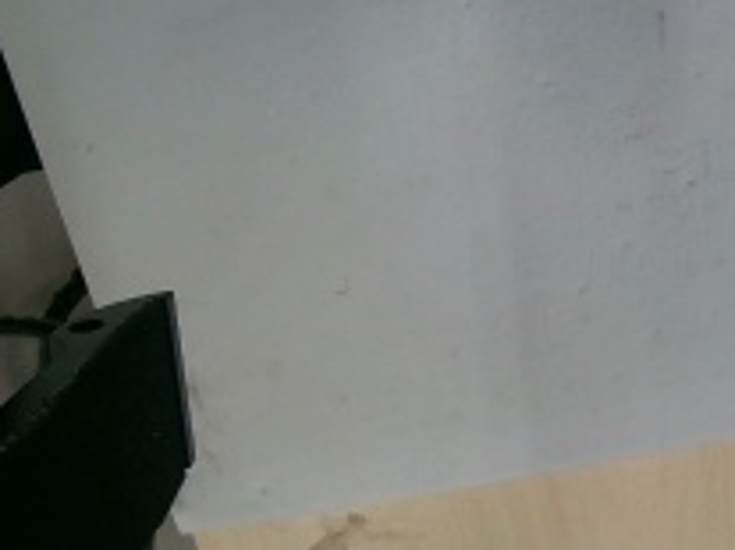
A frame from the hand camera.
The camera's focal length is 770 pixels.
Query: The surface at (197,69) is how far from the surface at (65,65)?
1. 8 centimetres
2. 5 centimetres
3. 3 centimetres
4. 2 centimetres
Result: 2
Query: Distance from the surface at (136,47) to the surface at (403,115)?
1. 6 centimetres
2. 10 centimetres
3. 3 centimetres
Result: 2
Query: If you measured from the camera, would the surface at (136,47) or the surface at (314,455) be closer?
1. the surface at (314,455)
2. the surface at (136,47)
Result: 2
